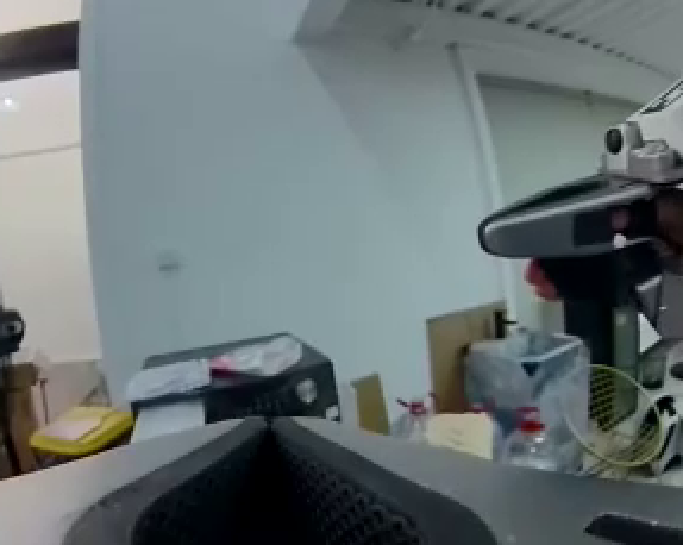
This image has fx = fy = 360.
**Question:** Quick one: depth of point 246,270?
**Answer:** 1.72 meters

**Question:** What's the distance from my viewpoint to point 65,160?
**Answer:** 1.61 meters

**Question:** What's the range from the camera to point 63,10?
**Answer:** 1.49 meters

